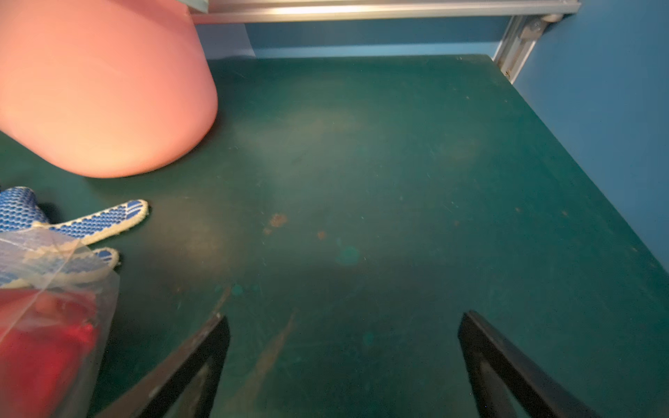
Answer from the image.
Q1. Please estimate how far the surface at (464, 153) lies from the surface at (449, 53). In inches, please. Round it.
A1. Roughly 9 inches.

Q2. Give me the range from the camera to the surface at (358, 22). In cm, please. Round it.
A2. Roughly 36 centimeters.

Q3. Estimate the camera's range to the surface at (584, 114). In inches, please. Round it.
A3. Looks like 10 inches.

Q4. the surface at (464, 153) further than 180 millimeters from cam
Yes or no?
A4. Yes

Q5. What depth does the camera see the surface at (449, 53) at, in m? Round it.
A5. Somewhere near 0.39 meters.

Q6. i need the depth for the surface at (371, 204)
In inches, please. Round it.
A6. The surface at (371, 204) sits about 8 inches away.

